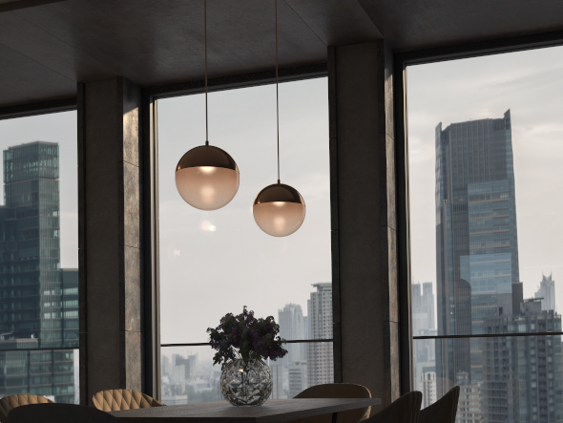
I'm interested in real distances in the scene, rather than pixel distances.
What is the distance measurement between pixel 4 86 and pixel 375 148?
284 cm

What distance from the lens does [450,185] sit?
18.1ft

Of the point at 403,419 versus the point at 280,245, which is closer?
the point at 403,419

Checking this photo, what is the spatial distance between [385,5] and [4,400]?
313cm

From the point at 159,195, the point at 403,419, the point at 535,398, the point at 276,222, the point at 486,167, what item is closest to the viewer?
the point at 403,419

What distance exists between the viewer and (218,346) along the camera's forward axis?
3437mm

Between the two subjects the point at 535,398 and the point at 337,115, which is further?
the point at 337,115

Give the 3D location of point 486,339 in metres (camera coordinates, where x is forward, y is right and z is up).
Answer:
(5.26, 1.31, -0.81)

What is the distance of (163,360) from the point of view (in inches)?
241

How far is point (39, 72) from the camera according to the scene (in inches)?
244

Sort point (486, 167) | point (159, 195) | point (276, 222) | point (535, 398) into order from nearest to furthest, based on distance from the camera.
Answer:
point (276, 222), point (535, 398), point (486, 167), point (159, 195)

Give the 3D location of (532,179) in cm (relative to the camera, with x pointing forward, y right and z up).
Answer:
(533, 159, 21)

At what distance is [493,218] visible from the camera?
5.38 meters

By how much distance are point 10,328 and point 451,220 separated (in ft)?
11.6

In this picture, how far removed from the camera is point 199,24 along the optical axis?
5.36 m

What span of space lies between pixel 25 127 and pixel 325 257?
2.72m

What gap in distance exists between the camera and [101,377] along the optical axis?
597cm

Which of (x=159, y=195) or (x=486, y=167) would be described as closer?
(x=486, y=167)

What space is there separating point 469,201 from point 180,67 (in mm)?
2197

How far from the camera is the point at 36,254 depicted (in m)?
6.67

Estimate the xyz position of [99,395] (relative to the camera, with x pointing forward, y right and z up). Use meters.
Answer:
(3.88, -0.84, -0.85)

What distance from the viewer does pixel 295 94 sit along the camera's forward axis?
6059 millimetres

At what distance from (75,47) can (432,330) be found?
9.64ft
